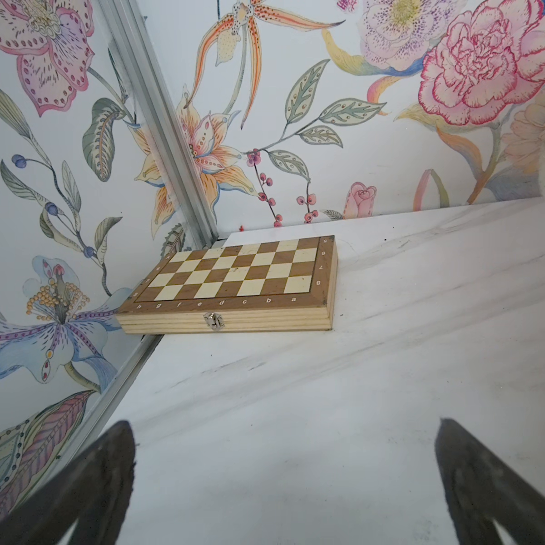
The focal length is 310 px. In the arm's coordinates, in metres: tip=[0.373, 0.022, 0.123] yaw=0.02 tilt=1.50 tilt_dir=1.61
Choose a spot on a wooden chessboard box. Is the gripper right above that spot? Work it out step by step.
Wooden chessboard box: pixel (231, 282)
Where the gripper would land: below the image
Offset right in the image ≈ -0.079 m
Offset up in the image ≈ 0.224 m
Image right, in the arm's axes = (cos(yaw), sin(yaw)) = (cos(0.02), sin(0.02)) = (1.000, 0.020)
Image up, in the arm's axes = (-sin(yaw), cos(yaw)) = (-0.020, 1.000)
Move = offset right · image right + offset up · image up = -0.079 · (1.000, 0.020) + 0.224 · (-0.020, 1.000) = (-0.083, 0.222) m
Goal = tip + move = (0.373, 0.022) + (-0.083, 0.222) = (0.290, 0.244) m
Length of the move = √((-0.083)² + 0.222²) = 0.237 m
Lined up (within 0.02 m)? 0.237 ≥ 0.02, so no
